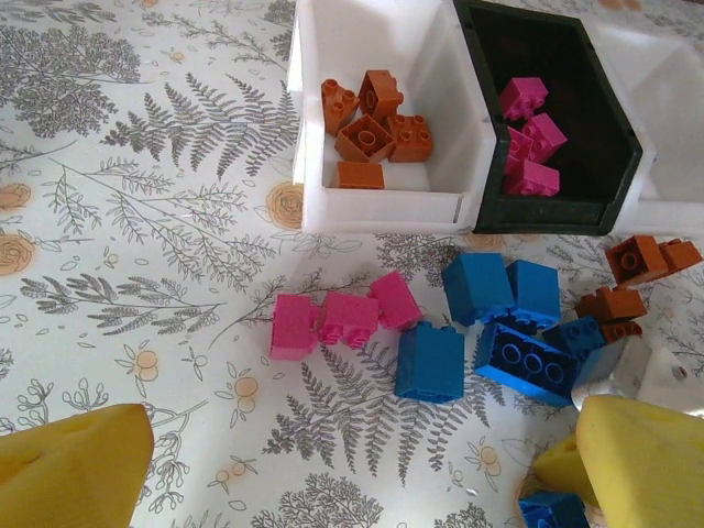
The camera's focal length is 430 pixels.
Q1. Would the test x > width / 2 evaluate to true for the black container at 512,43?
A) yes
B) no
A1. A)

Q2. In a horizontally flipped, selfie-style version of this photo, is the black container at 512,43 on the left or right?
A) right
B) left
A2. B)

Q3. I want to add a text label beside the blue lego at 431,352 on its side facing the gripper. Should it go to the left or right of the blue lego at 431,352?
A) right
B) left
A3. B)

